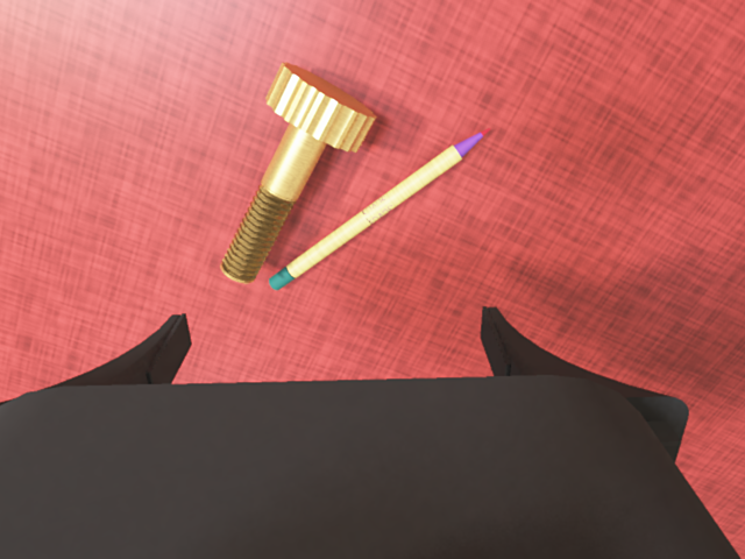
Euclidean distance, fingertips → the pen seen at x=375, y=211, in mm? 148 millimetres.
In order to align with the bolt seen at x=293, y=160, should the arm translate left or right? Left.
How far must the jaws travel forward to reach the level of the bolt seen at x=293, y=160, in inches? 4.7 inches.
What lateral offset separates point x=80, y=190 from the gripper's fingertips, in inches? 5.6 inches left.
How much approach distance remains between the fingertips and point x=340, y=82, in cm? 15.4 centimetres.
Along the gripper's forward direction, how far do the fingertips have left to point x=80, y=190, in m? 0.151 metres.
